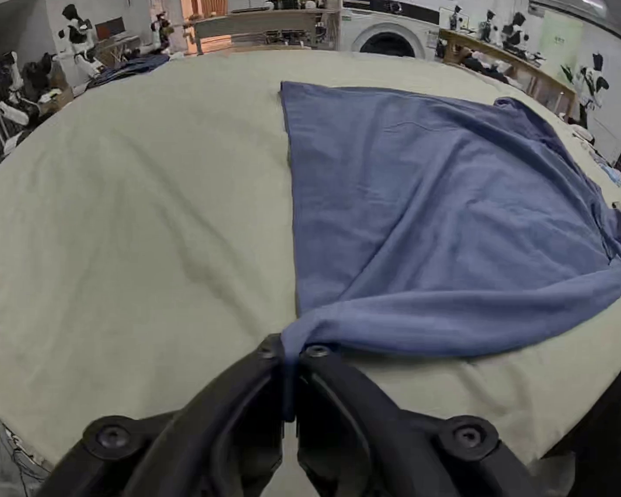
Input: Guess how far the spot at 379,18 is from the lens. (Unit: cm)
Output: Its depth is about 89.7 cm.
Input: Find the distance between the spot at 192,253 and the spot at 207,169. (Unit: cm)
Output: Looks like 16.0 cm.
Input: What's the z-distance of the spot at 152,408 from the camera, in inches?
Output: The depth is 6.7 in.
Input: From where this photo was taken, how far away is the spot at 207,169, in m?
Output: 0.357 m from the camera.
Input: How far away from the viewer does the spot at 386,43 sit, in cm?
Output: I'd estimate 101.5 cm.
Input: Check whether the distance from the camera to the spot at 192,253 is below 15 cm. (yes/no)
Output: No
